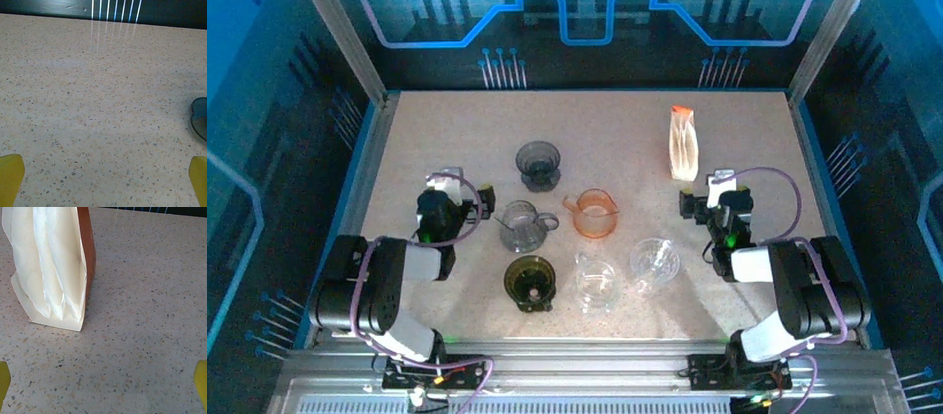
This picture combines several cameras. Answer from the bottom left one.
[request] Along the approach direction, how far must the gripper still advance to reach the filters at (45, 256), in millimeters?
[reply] 84 mm.
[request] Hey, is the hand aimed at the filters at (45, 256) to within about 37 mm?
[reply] No.
